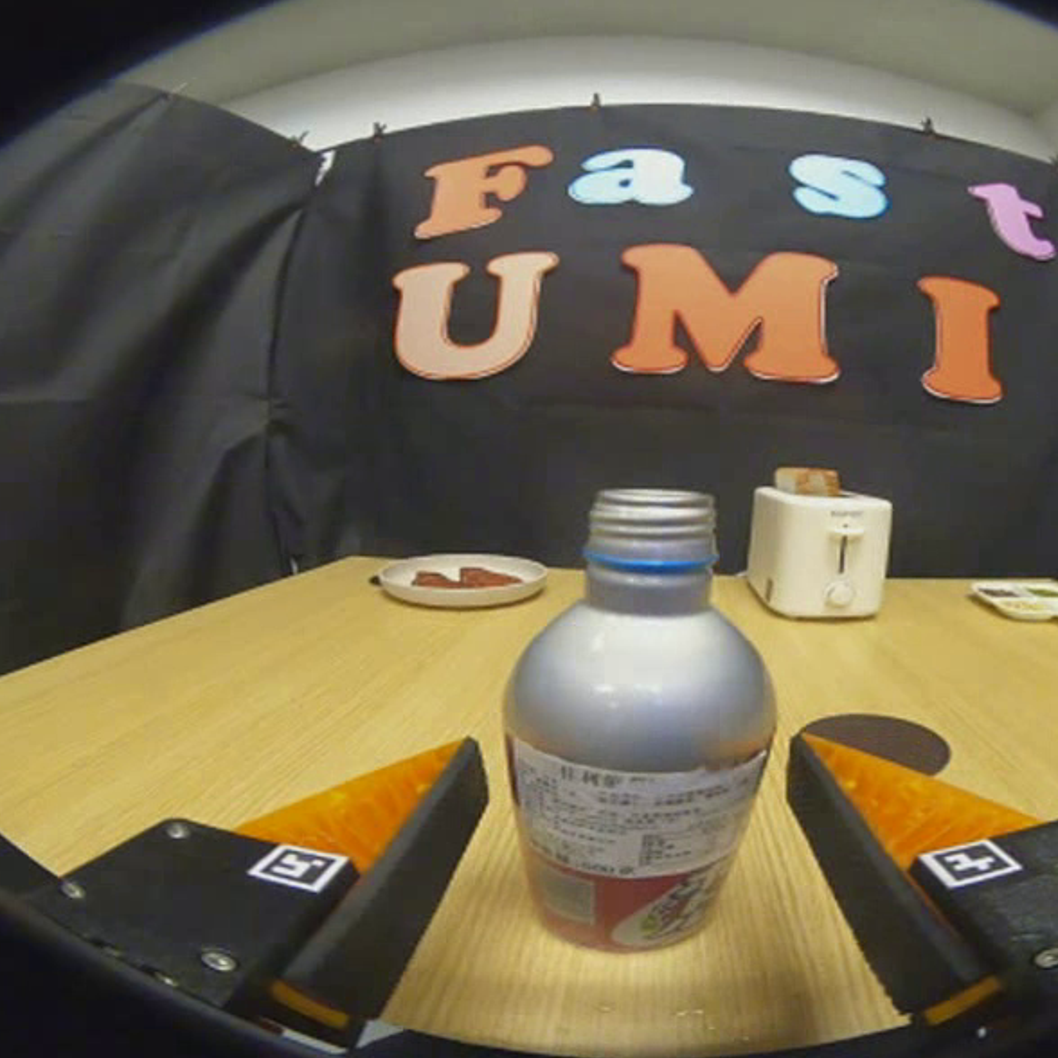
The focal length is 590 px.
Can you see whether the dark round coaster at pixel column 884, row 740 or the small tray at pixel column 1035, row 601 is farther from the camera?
The small tray.

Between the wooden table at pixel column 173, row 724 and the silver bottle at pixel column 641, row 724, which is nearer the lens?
The silver bottle.

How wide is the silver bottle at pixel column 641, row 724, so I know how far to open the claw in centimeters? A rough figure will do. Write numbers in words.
Six centimetres.

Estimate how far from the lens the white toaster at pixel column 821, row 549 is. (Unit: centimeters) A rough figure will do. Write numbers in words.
Fifty-three centimetres.

